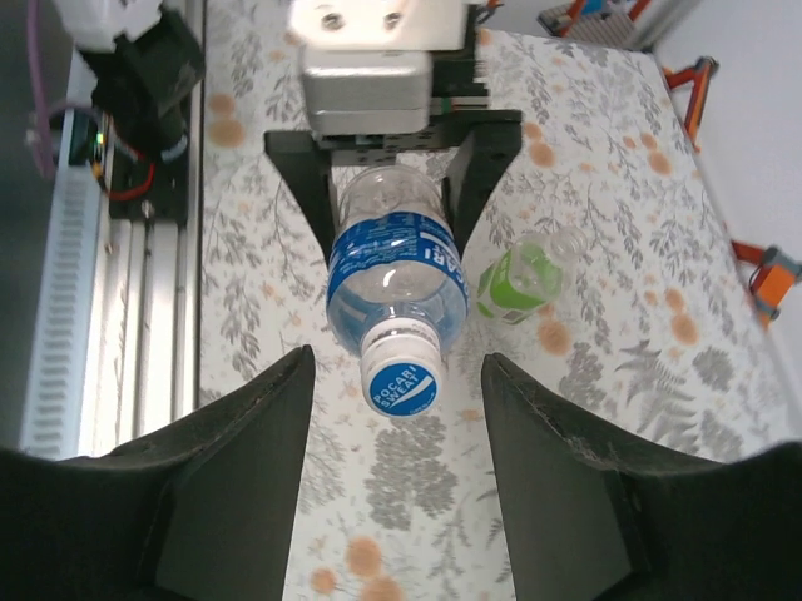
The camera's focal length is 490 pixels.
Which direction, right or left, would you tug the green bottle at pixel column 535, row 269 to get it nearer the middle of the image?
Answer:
Left.
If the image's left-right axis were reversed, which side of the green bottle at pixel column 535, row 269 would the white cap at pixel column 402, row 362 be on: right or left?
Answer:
Right.
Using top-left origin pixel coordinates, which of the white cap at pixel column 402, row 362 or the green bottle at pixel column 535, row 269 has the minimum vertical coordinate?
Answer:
The green bottle.
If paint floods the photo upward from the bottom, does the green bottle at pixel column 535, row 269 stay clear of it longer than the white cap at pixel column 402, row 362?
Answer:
Yes.
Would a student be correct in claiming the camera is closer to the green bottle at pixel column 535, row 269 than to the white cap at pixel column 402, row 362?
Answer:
No.
